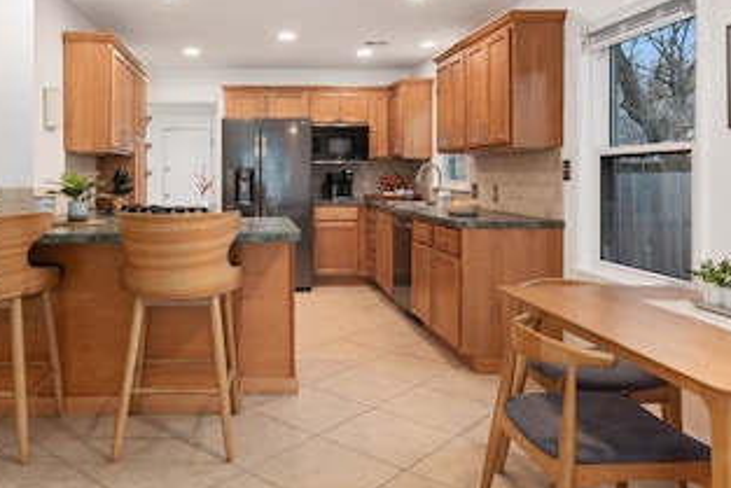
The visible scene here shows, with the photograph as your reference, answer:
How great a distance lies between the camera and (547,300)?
2.20 metres

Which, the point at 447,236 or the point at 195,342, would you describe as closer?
the point at 195,342

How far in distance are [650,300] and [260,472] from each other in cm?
166

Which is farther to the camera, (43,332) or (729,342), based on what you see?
(43,332)

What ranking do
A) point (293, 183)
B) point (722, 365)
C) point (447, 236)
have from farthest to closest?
point (293, 183)
point (447, 236)
point (722, 365)

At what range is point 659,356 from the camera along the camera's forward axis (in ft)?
5.29

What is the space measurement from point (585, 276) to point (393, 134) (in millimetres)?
3148

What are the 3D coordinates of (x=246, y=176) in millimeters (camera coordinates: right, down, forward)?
(-1306, -736, 5544)

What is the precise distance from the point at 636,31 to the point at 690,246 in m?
1.15

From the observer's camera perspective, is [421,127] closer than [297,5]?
No

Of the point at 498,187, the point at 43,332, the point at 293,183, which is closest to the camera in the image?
the point at 43,332

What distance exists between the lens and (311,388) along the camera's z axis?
3.18 m

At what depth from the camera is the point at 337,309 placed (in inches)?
199

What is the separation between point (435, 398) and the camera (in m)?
3.20

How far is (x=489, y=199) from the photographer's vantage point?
4.82 m

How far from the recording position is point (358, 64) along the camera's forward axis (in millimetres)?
6122

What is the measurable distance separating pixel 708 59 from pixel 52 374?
11.0 feet

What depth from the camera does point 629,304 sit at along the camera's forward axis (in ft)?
7.33

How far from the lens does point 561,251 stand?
376cm

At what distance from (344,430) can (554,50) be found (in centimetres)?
266

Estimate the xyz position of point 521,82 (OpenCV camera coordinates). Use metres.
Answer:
(0.94, -1.06, 3.64)

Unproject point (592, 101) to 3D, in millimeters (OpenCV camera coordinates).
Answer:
(1317, -901, 3567)

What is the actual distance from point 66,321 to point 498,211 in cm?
331
